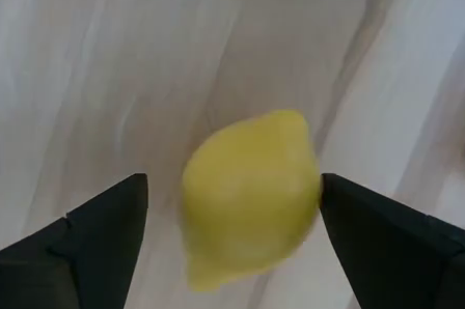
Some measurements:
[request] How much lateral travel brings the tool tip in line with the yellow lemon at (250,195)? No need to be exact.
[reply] 3 mm right
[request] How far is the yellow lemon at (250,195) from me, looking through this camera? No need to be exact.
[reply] 97 mm
